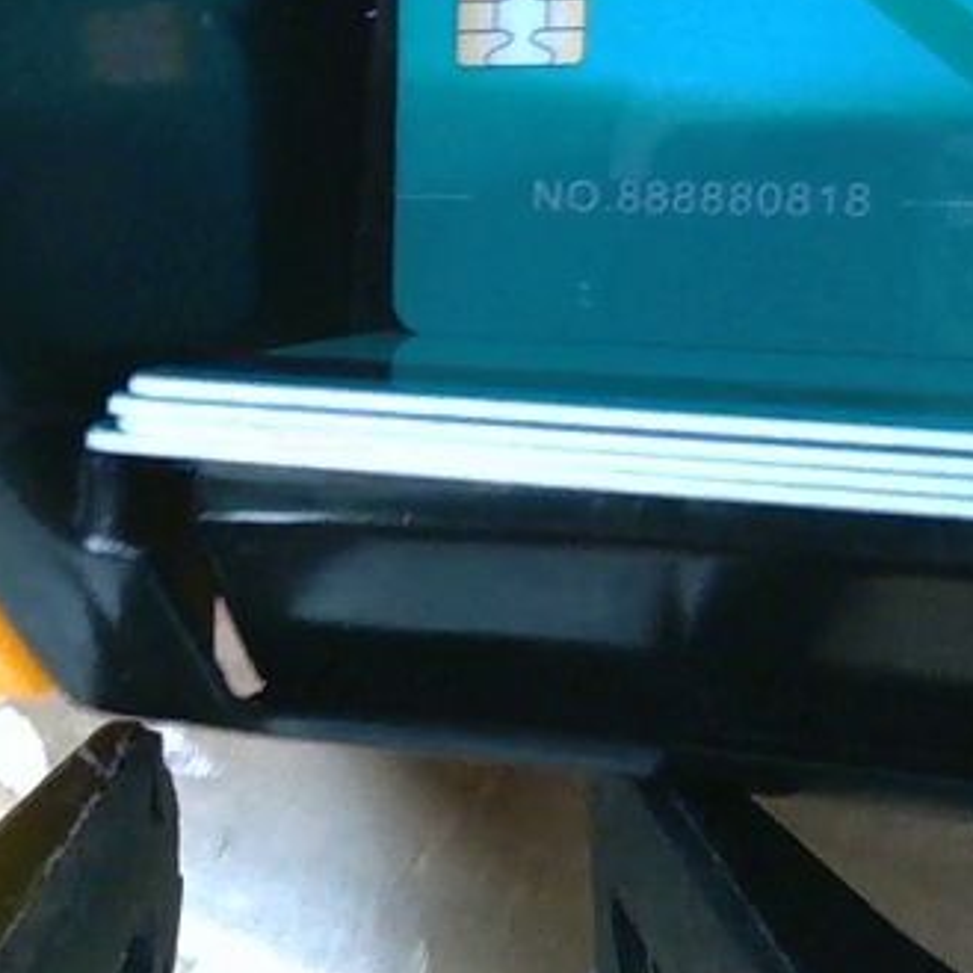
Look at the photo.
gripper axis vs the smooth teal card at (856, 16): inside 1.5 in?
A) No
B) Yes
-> A
